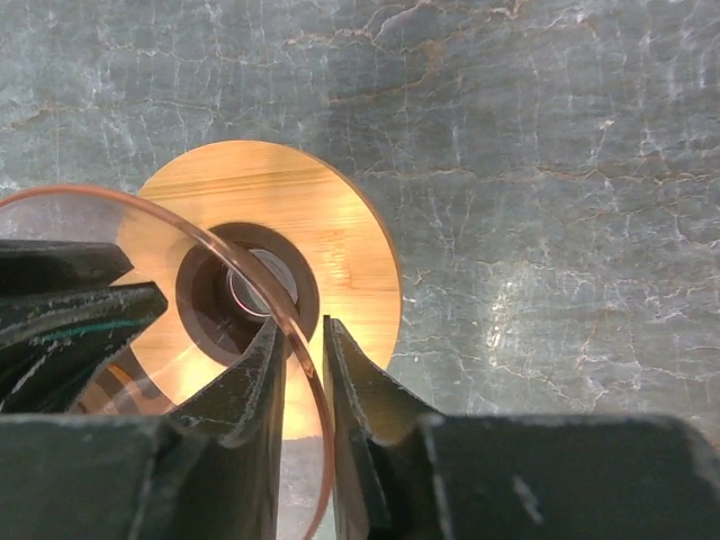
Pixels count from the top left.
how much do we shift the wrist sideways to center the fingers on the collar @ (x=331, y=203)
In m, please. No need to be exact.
right 0.01 metres
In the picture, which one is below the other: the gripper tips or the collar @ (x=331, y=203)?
the gripper tips
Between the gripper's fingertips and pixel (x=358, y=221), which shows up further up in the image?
pixel (x=358, y=221)
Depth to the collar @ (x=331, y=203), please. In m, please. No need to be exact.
0.17 metres
